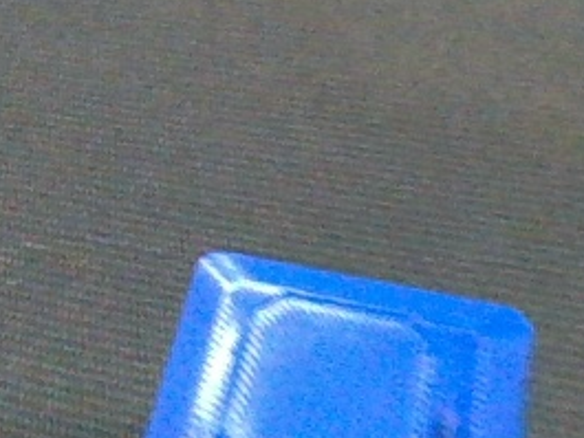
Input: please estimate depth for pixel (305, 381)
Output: Maybe 0.10 metres.
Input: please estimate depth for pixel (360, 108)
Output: Maybe 0.23 metres.
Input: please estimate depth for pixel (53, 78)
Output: Maybe 0.24 metres.
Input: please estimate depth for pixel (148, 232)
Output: Maybe 0.21 metres.
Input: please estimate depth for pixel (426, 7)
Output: Maybe 0.25 metres.
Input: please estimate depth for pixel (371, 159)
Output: Maybe 0.22 metres.
